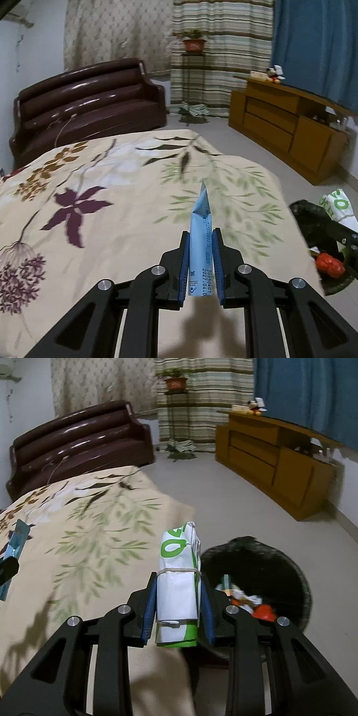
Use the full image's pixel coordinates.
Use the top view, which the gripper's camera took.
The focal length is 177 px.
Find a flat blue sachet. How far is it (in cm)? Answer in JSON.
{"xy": [200, 229], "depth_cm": 11.6}
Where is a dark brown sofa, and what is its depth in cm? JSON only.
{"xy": [89, 106], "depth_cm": 163.1}
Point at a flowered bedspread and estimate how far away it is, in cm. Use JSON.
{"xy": [112, 201], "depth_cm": 23.9}
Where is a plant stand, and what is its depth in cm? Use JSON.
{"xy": [194, 74], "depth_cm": 194.7}
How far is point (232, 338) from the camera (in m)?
0.115
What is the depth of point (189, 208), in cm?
23.9
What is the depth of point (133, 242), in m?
0.191
